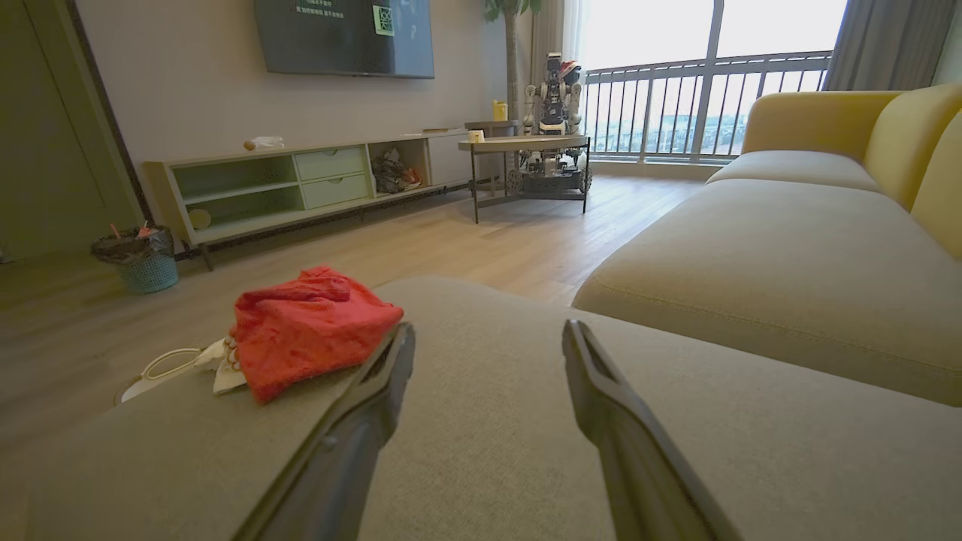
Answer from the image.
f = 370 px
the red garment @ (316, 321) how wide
14.6cm
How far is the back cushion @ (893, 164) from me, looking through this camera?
128.9cm
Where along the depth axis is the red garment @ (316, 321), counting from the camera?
33.5cm
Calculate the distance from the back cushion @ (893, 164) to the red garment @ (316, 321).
199.5cm
